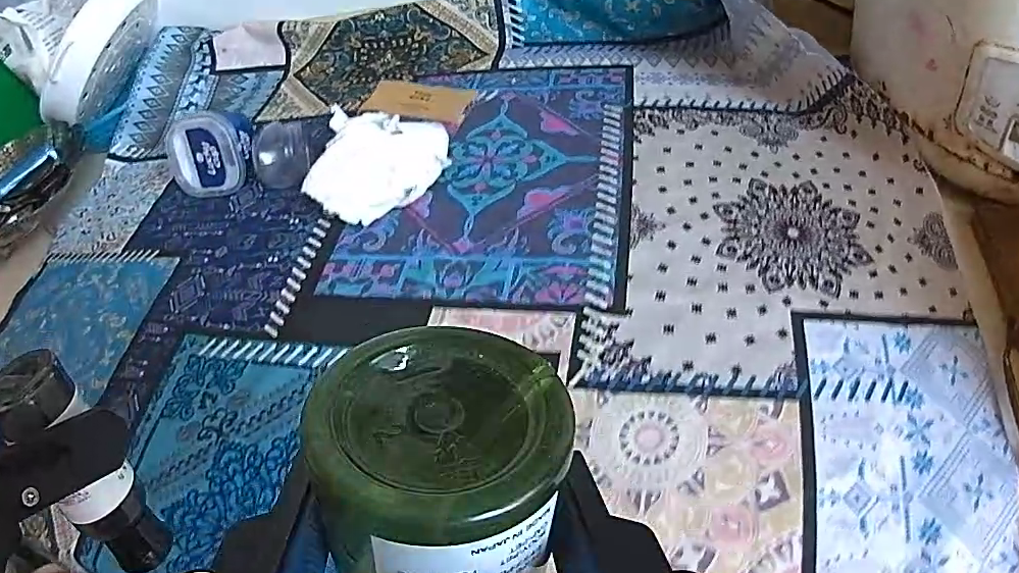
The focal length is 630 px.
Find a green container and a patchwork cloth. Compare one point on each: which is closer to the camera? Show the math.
Green container: at (437, 433), depth ≈ 9.4 cm
Patchwork cloth: at (918, 488), depth ≈ 22.5 cm
Depths: 9.4 < 22.5
Closer to the camera: green container
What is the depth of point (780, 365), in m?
0.29
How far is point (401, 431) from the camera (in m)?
0.09
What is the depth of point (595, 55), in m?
0.52
